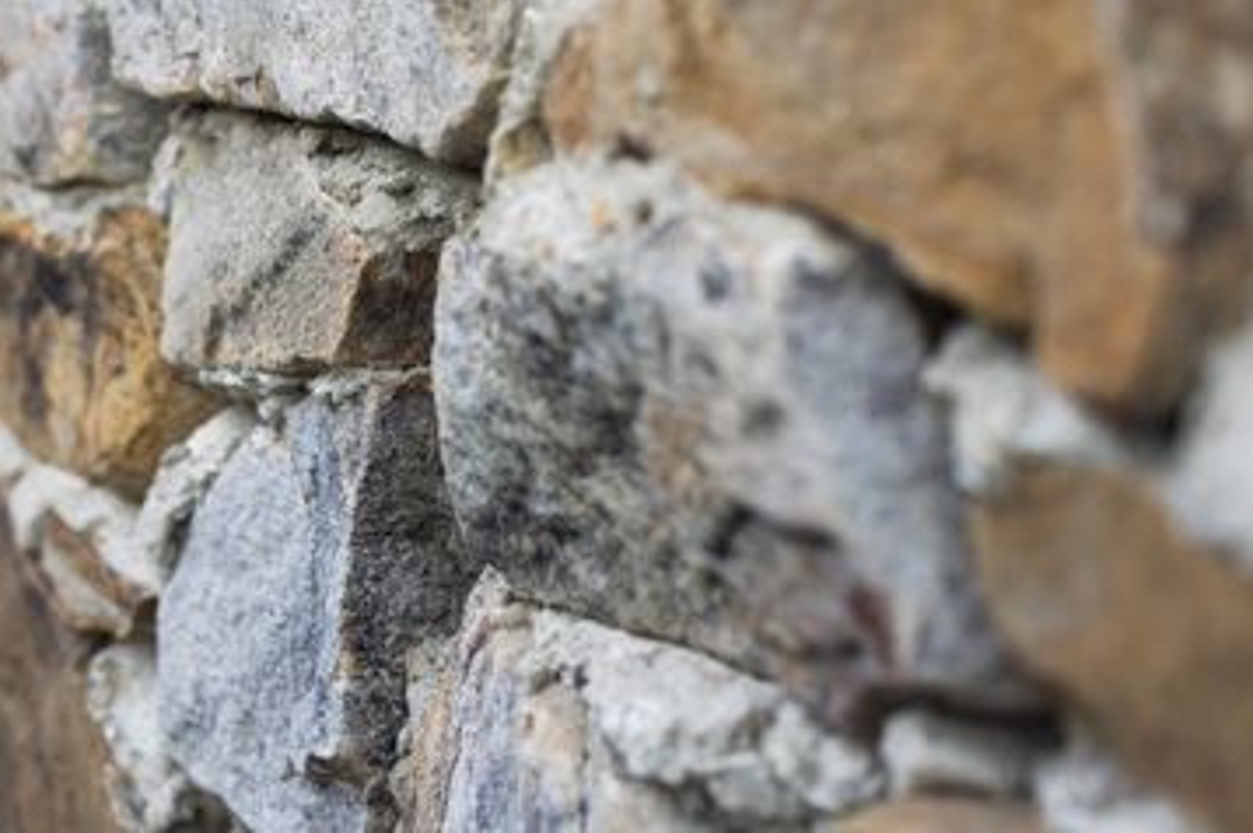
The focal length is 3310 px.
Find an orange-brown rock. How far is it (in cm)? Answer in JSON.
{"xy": [918, 40], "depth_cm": 109.5}
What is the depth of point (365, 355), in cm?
151.4
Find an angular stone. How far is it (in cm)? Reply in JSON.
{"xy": [708, 439], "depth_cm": 121.0}
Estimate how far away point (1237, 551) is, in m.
0.996
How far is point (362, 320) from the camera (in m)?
1.504
